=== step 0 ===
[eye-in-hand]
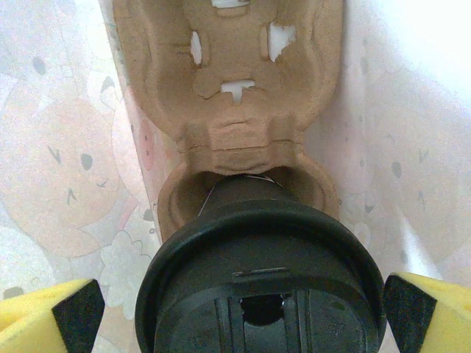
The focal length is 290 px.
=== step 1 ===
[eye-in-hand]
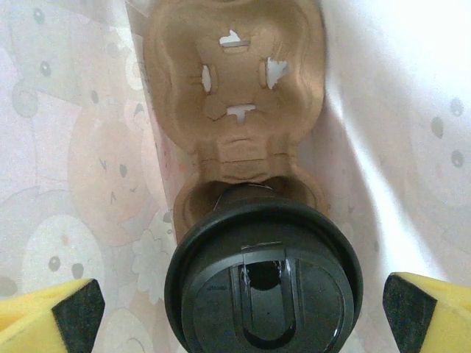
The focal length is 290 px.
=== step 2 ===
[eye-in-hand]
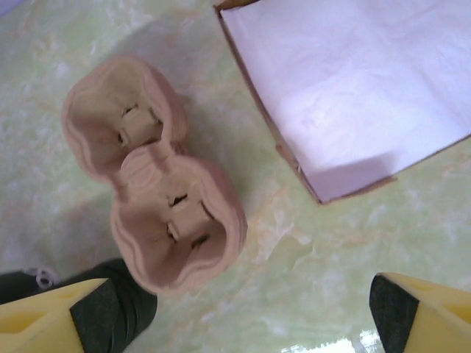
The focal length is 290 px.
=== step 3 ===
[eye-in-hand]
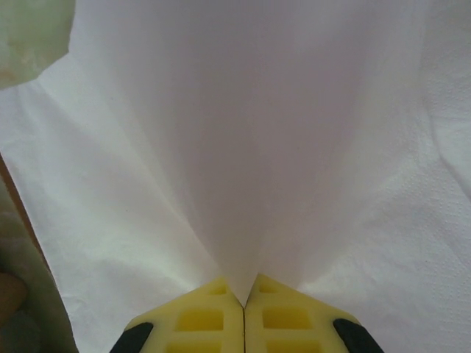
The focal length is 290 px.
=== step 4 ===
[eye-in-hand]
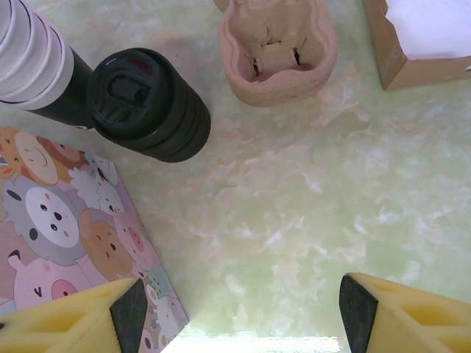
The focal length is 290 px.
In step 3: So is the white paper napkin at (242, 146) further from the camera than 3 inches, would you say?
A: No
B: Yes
B
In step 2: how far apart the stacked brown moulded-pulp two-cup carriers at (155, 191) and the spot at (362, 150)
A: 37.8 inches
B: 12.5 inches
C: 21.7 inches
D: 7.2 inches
D
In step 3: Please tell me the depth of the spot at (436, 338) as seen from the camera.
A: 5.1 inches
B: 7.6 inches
A
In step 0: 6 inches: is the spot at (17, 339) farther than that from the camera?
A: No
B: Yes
A
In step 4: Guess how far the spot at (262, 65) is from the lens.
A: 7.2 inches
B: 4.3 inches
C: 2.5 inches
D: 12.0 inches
D
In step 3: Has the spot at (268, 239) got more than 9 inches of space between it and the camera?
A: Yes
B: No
B
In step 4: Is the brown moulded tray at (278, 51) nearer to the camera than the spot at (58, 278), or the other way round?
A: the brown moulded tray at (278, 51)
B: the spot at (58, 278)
B
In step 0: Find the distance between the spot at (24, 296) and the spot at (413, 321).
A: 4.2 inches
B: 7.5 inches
A
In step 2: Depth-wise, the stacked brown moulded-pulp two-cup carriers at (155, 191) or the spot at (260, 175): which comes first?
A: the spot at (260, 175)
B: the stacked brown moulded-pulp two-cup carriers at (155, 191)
B
